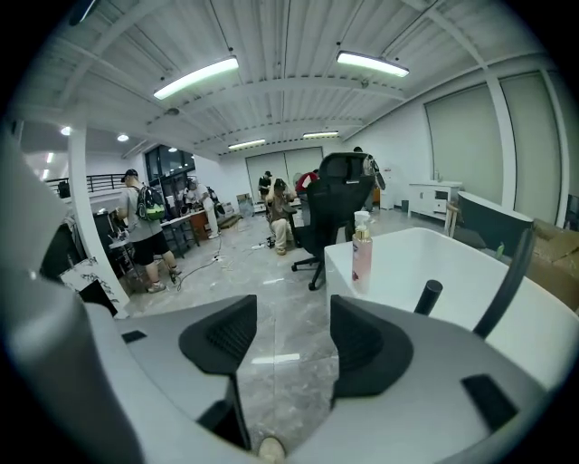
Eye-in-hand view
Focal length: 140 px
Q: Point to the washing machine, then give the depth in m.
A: I can't spot any washing machine.
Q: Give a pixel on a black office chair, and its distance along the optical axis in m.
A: column 340, row 196, 0.8 m
